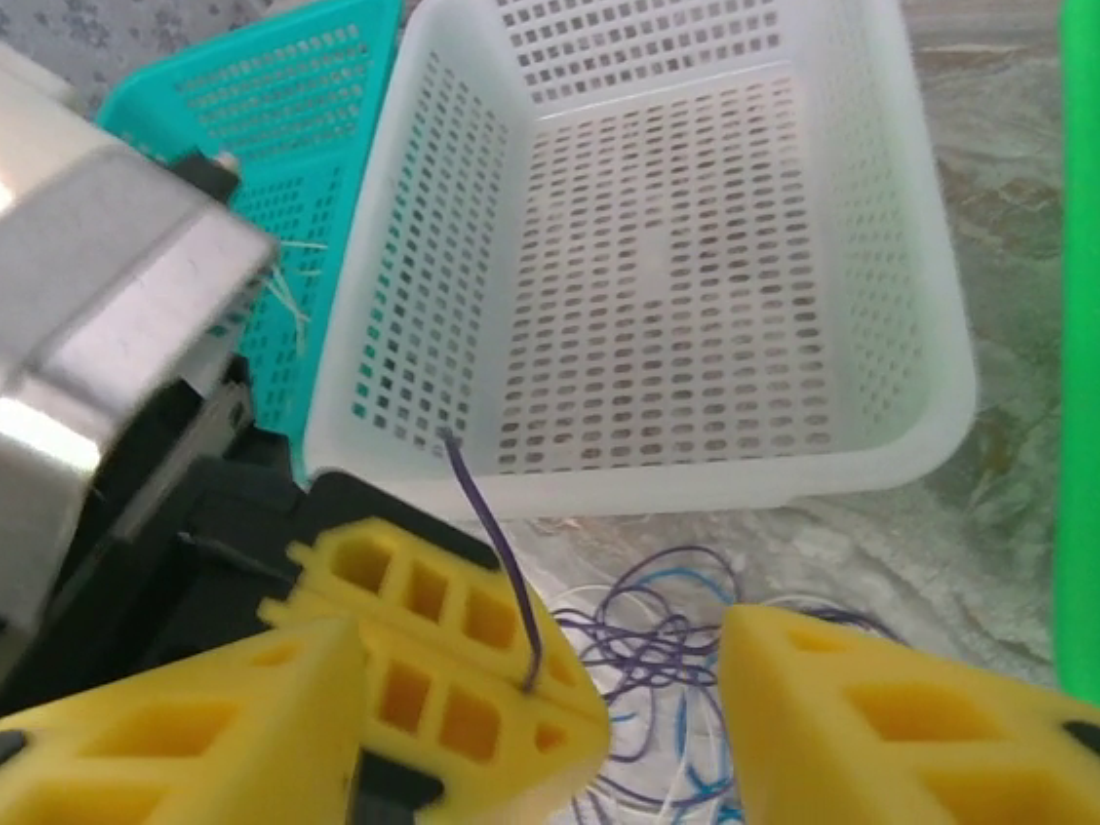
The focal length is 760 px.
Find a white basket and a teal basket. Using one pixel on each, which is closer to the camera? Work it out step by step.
White basket: at (650, 260), depth ≈ 43.8 cm
Teal basket: at (281, 94), depth ≈ 57.2 cm
Compare the depths: 43.8 < 57.2
Closer to the camera: white basket
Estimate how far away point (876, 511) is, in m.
0.334
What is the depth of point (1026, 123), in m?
0.398
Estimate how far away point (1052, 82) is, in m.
0.404
